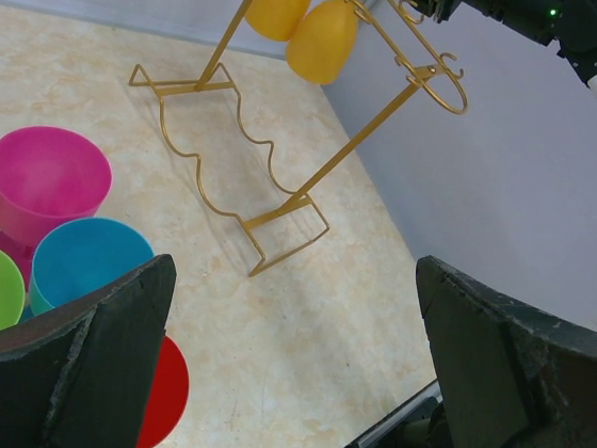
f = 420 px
Query: does point (96, 397) sit further than 3.9 cm away from the lens
Return a boolean.
Result: true
Query: Can you tell me which is farther away, point (125, 194) or point (373, 334)?
Result: point (373, 334)
Query: how far is it point (96, 397) to point (481, 65)
Use centimeters. Roughly is fine.
Result: 82 cm
Query: depth check: point (481, 65) beyond point (58, 440)? Return a boolean.
Result: true
Query: What distance is point (239, 86) from the camera at? Use centimeters. Roughly is fine.
Result: 77 cm
Query: What's the distance to point (119, 420) from the camera position? Use centimeters. Roughly is fine.
Result: 10 cm
